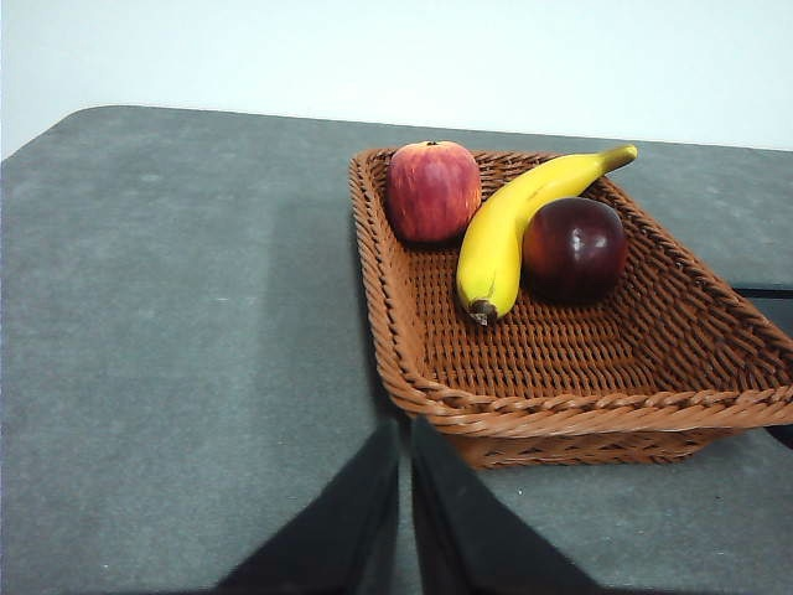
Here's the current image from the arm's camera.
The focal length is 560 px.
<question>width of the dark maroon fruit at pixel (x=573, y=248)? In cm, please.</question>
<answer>I'd estimate 6.2 cm.</answer>
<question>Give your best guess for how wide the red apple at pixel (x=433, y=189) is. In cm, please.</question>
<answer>Maybe 6.5 cm.</answer>
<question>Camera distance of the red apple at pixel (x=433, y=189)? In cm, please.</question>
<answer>Approximately 37.5 cm.</answer>
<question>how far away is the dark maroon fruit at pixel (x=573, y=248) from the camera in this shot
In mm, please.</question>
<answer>Estimated at 334 mm.</answer>
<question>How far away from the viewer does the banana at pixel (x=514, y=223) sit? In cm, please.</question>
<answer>About 36.7 cm from the camera.</answer>
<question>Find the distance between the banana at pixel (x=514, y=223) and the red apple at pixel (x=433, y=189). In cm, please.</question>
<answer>Roughly 5.9 cm.</answer>
